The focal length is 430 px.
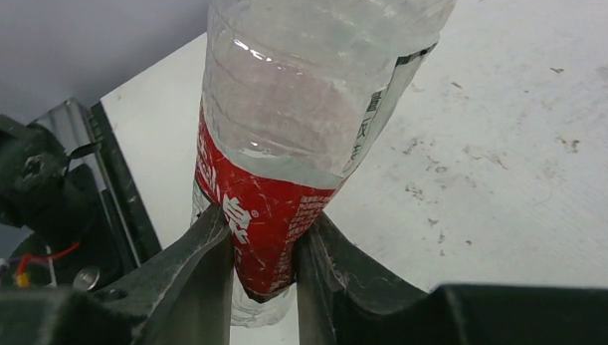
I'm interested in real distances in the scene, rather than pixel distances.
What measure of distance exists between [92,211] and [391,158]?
12.98 inches

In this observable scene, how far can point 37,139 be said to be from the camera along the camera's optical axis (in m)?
0.389

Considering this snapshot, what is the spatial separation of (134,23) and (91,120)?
0.169 metres

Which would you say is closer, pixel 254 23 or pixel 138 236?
pixel 254 23

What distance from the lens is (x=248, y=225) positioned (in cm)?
11.4

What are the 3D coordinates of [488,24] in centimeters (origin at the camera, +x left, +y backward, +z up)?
(-21.0, -50.3, 17.0)

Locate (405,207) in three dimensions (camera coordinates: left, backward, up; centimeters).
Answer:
(-8.8, -38.6, -3.1)

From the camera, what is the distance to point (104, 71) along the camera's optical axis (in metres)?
0.680

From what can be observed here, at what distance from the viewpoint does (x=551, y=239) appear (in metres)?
0.333

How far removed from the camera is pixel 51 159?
15.55 inches

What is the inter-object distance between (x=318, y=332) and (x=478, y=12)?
52.9 centimetres

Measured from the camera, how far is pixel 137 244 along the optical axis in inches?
17.77

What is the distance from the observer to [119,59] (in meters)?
0.683

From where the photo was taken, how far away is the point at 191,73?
2.049ft

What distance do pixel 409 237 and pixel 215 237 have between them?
0.931 feet

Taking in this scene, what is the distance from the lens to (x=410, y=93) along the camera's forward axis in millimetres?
471

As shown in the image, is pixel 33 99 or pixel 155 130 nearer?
pixel 155 130

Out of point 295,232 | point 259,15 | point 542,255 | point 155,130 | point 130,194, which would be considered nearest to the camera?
point 259,15

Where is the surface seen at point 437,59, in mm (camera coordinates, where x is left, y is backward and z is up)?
(-149, -492, 127)

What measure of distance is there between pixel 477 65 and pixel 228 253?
429 mm

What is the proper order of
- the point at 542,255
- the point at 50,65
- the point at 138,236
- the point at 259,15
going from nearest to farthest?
1. the point at 259,15
2. the point at 542,255
3. the point at 138,236
4. the point at 50,65

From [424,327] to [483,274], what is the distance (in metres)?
0.323

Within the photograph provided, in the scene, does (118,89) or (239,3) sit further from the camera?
(118,89)
